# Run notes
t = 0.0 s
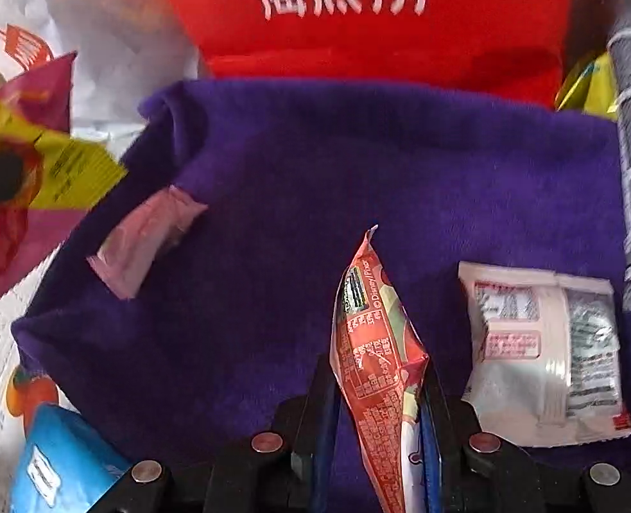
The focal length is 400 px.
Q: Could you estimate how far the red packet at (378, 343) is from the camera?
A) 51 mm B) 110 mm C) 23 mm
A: B) 110 mm
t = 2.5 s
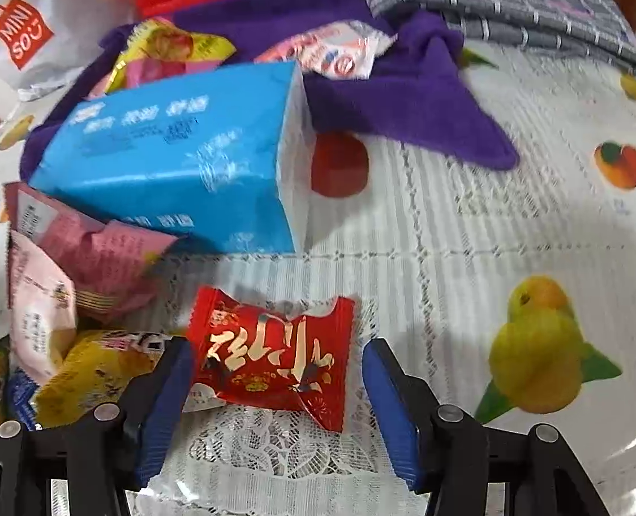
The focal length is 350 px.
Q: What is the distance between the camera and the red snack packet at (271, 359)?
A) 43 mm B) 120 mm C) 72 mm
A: B) 120 mm
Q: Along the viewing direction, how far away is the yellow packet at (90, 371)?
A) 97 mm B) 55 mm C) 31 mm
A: A) 97 mm
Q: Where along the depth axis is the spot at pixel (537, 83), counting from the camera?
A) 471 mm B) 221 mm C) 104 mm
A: B) 221 mm
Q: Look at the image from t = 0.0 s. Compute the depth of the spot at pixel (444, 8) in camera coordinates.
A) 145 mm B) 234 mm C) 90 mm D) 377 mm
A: A) 145 mm
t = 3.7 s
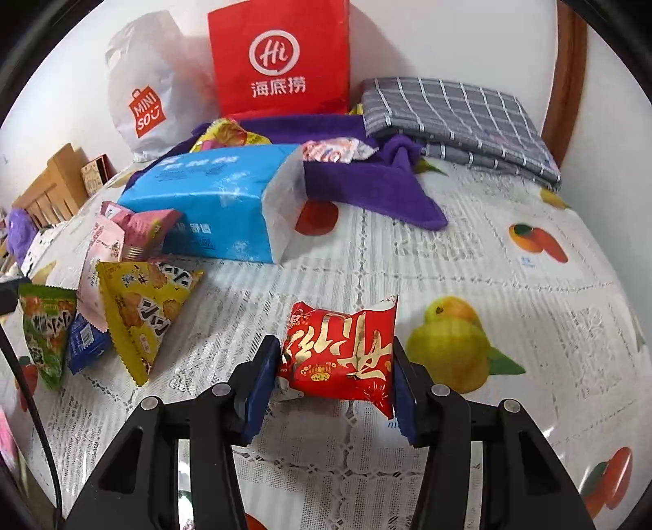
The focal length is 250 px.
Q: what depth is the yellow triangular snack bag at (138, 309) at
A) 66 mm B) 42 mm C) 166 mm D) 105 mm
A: D) 105 mm
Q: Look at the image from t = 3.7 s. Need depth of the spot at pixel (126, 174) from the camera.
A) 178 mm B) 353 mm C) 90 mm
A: B) 353 mm
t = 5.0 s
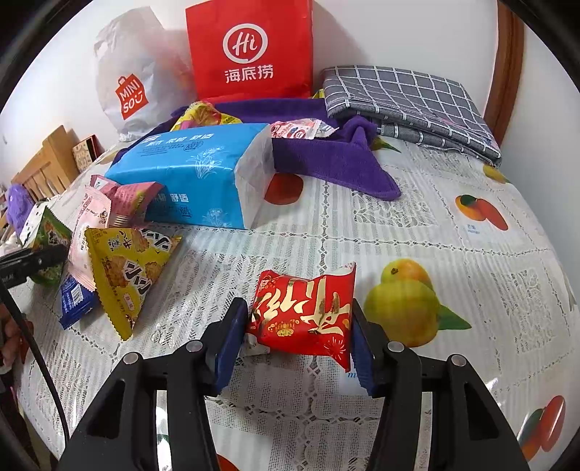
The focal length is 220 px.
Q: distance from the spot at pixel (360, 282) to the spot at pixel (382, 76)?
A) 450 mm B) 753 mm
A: A) 450 mm
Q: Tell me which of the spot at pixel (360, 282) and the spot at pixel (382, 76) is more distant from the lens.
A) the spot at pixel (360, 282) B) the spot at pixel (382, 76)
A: B) the spot at pixel (382, 76)
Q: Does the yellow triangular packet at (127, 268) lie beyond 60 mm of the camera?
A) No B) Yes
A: B) Yes
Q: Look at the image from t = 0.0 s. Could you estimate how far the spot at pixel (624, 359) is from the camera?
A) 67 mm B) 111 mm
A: B) 111 mm
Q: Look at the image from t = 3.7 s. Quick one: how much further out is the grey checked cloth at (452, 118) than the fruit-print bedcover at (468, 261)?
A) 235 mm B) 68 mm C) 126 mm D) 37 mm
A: C) 126 mm
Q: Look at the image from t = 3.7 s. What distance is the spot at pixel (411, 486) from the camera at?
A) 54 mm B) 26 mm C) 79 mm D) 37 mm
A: C) 79 mm
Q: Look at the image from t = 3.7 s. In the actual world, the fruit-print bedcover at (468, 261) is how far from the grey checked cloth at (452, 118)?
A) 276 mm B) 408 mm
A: A) 276 mm
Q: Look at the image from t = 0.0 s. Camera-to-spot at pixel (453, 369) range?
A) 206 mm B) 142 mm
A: B) 142 mm
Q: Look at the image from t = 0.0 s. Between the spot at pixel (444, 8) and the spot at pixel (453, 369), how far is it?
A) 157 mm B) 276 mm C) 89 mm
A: A) 157 mm
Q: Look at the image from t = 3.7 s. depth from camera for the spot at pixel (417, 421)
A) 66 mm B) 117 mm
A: A) 66 mm
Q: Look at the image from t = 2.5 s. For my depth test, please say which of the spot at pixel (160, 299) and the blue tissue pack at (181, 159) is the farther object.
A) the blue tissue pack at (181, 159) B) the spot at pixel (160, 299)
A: B) the spot at pixel (160, 299)
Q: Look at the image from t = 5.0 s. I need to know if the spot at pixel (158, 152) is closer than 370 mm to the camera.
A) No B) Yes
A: B) Yes
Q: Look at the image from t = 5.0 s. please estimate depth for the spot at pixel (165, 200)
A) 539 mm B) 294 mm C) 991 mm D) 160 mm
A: D) 160 mm
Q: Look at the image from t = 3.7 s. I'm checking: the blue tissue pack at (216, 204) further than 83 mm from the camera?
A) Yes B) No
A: A) Yes
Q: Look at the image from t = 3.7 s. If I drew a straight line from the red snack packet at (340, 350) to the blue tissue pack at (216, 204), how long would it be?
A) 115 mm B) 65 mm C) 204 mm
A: A) 115 mm
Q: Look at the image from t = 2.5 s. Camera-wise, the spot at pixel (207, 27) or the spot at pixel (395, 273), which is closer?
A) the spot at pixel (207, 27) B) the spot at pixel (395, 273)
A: B) the spot at pixel (395, 273)
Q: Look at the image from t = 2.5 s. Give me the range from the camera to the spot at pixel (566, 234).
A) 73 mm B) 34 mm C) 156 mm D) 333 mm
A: C) 156 mm
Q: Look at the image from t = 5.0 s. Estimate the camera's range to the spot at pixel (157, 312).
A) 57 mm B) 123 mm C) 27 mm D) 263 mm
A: B) 123 mm
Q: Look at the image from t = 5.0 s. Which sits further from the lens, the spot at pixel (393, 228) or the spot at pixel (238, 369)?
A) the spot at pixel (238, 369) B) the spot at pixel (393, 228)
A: B) the spot at pixel (393, 228)
